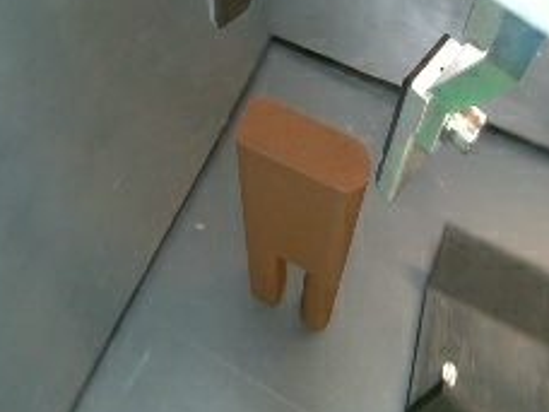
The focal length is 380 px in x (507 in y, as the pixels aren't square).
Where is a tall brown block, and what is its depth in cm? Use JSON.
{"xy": [304, 181], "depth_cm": 17.2}
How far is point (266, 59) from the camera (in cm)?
41.7
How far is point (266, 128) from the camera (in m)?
0.179
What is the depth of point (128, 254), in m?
0.289
